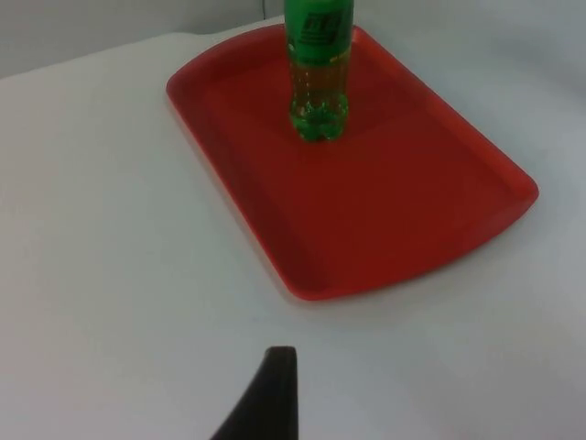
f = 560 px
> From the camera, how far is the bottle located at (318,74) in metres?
0.522 m
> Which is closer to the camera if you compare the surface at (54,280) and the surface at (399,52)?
The surface at (54,280)
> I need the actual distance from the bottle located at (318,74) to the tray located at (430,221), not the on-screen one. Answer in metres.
0.170 m
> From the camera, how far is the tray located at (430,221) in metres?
0.511 m
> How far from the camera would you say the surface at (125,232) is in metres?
0.514 m
